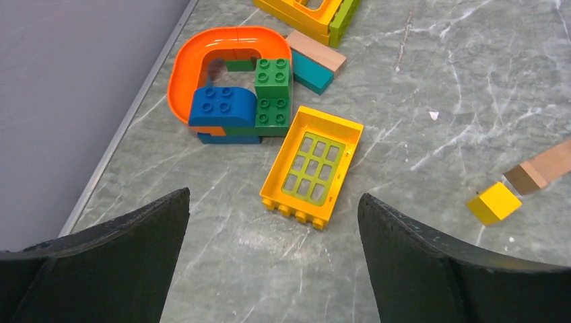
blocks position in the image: <239, 101>
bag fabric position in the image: No bag fabric in this image.
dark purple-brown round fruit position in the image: Dark purple-brown round fruit not found.
